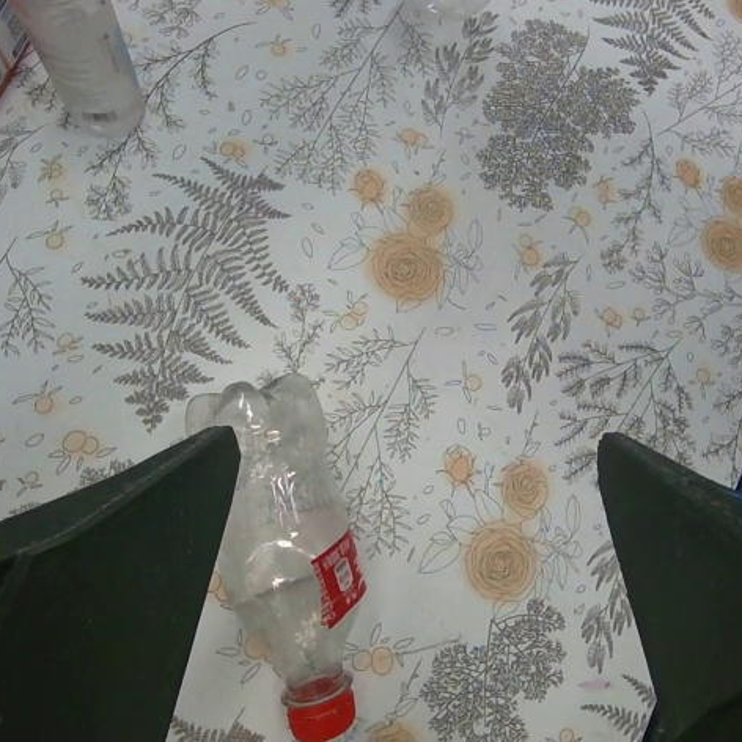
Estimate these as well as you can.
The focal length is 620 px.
### Reading the image from its right edge, does the cap near <341, 709> come later than the small bottle near <73, 27>?
no

### With y pointing up, when moving the mouse from the small bottle near <73, 27> to the cap near <341, 709>, is the vertical offset positive or negative?
negative

### Supposing the image were spun a quarter turn four times, would the small bottle near <73, 27> lie to the left or right of the cap near <341, 709>?
left

